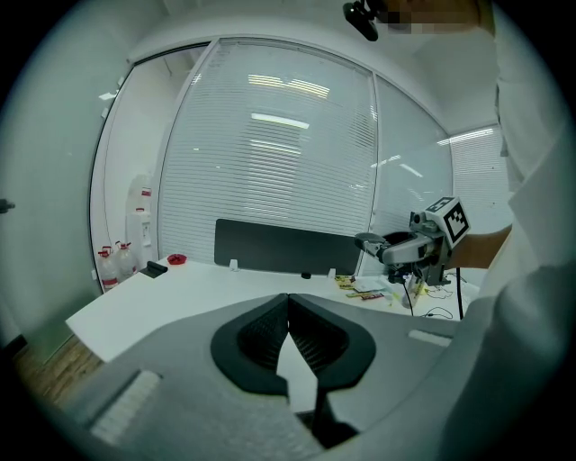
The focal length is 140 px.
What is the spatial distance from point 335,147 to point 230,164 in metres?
0.58

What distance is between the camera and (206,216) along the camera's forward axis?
0.64 metres

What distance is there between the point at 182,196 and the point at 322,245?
0.79 metres

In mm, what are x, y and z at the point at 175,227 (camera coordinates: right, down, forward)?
(-609, -6, 618)

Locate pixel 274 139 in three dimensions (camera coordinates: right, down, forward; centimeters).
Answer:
(-7.2, -46.7, 63.3)

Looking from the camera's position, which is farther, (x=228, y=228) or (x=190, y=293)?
(x=228, y=228)

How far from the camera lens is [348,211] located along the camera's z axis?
0.74 m

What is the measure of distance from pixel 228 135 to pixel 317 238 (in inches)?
28.27

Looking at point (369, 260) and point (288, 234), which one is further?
point (369, 260)

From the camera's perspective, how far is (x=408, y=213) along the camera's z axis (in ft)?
2.69

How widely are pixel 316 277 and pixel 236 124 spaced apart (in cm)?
94.2

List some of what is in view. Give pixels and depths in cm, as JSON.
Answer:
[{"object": "mouse", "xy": [306, 275], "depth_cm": 71.1}]

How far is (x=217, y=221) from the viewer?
61.7 cm

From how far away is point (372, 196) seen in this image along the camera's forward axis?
0.76 meters

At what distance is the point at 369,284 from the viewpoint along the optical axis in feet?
2.19

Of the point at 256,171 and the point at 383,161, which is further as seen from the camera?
the point at 383,161

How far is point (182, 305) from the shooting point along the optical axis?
34.2cm

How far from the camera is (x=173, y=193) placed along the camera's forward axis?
0.59 m
